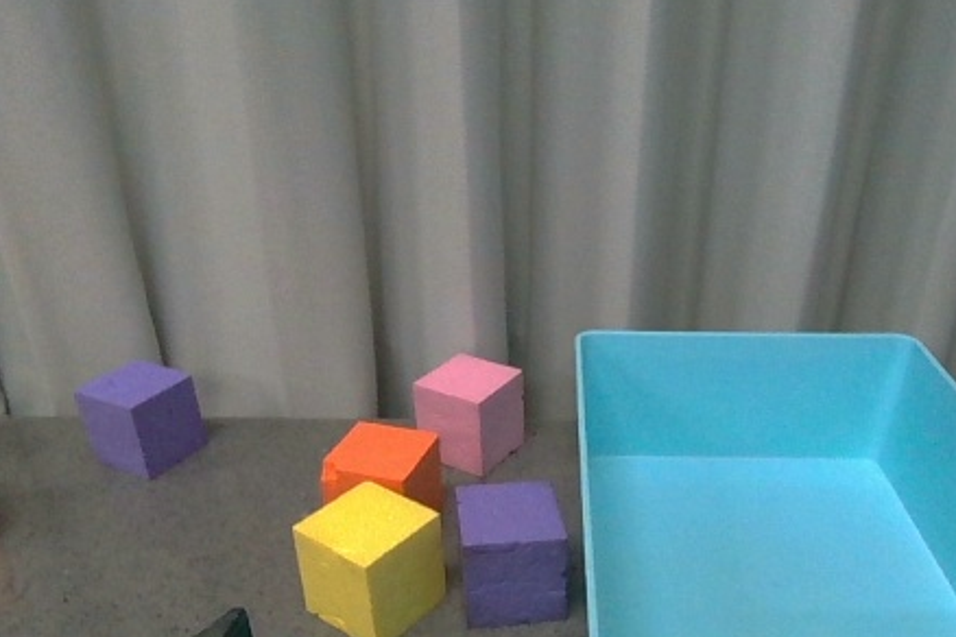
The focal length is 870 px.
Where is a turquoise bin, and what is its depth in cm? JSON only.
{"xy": [810, 513], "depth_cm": 59.8}
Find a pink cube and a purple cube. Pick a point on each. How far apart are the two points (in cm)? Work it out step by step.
Pink cube: pixel (470, 395), depth ~ 63.2 cm
Purple cube: pixel (140, 411), depth ~ 62.4 cm
Difference across the image ~ 23.8 cm
Depth difference = 63.2 - 62.4 = 0.8 cm
Distance = sqrt(difference across the image**2 + depth difference**2) = sqrt(23.8**2 + 0.8**2) = 23.8 cm
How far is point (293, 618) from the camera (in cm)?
51.4
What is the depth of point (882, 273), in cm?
71.4
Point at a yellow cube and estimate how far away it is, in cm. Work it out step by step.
Pixel: (369, 548)
Opposite edges: (328, 505), (419, 619)
Apparent size = sqrt((419 - 328)**2 + (619 - 505)**2) = 146 px
Real size ~ 8.4 cm
Distance = focal length * real size / apparent size = 870 * 8.4 / 146 = 50.1 cm
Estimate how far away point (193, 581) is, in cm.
54.2
